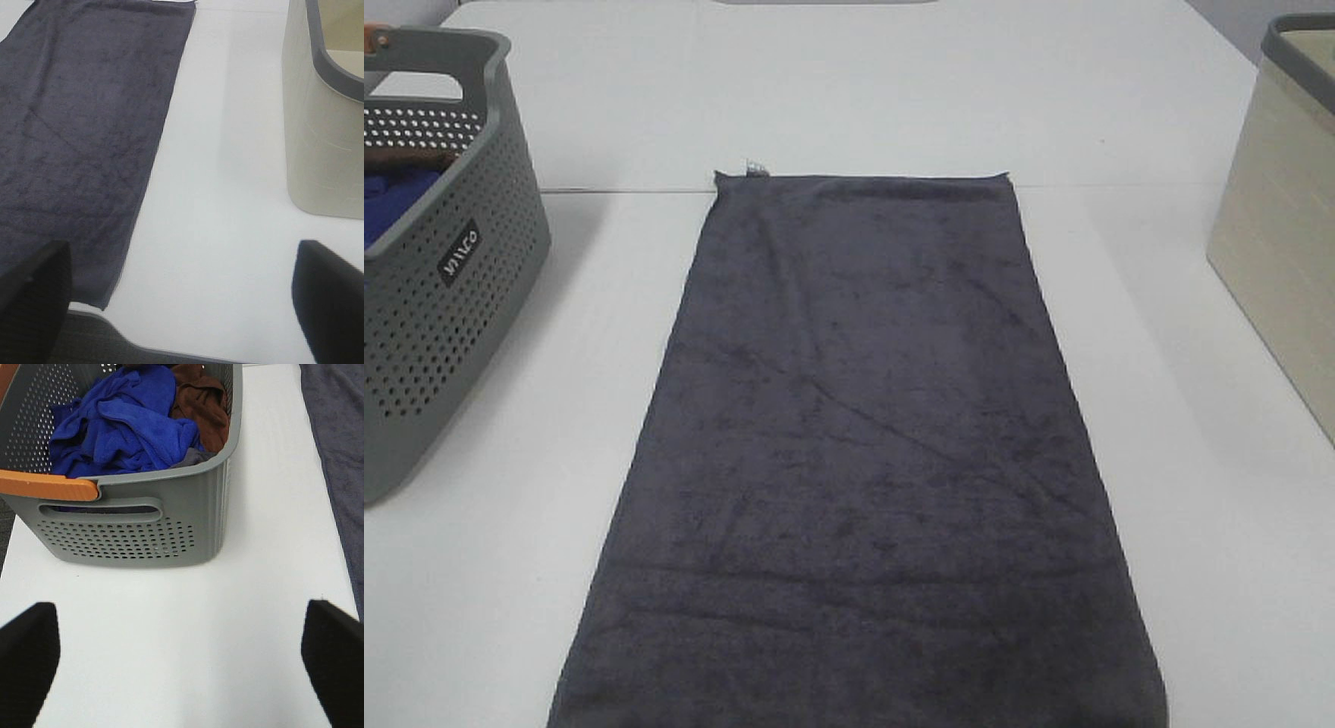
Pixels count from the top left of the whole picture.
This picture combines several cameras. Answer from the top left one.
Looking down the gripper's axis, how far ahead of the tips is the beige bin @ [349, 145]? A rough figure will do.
22 centimeters
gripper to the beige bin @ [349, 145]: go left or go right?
right
